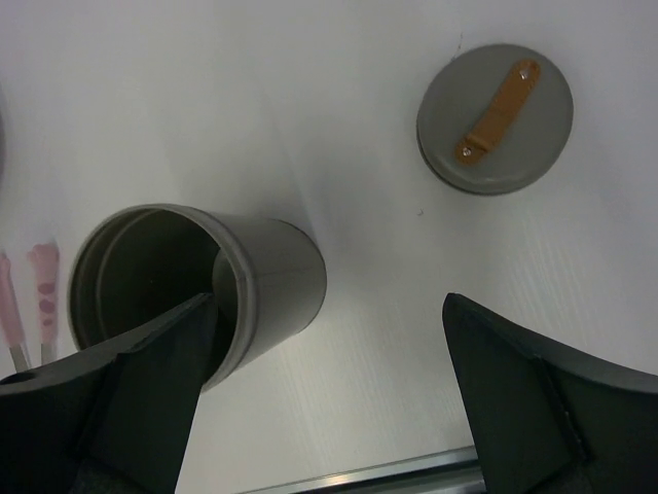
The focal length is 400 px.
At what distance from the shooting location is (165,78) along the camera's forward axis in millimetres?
375

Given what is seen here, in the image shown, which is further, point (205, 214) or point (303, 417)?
point (303, 417)

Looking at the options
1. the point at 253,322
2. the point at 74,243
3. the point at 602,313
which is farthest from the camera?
the point at 74,243

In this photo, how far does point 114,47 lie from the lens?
0.387m

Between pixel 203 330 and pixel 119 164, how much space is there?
12.65 inches

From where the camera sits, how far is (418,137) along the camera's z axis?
0.319 metres

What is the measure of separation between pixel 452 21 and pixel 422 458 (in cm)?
35.0

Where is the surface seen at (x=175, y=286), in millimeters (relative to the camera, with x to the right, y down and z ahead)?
(-120, 27, 306)

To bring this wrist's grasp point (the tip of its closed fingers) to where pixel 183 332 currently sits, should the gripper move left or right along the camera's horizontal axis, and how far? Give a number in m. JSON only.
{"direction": "left", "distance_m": 0.042}

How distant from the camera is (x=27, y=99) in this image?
0.415 meters

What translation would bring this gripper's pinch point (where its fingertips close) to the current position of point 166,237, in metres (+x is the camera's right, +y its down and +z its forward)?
(-0.111, -0.029, 0.122)

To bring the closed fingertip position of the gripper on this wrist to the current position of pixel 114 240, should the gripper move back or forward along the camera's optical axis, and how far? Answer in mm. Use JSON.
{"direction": "forward", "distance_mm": 78}

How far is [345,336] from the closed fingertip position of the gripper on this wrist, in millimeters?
197

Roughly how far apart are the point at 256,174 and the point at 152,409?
0.278 m

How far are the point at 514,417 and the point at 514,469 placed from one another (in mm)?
13

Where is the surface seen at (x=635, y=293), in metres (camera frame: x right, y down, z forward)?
(0.217, 0.030, 0.285)

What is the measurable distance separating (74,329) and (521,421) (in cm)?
22.1

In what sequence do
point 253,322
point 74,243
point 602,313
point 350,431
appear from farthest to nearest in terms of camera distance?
point 74,243 > point 350,431 > point 602,313 > point 253,322

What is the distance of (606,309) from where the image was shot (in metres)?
0.290

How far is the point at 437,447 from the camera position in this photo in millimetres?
322

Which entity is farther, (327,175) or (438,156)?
(327,175)

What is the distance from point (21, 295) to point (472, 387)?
480 mm

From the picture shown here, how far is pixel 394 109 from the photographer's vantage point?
1.066 feet

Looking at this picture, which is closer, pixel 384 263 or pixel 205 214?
pixel 205 214

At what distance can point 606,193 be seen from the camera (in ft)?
0.948

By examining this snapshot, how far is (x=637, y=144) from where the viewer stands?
0.284 metres

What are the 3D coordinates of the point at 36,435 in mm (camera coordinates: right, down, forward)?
(-45, 28, 60)
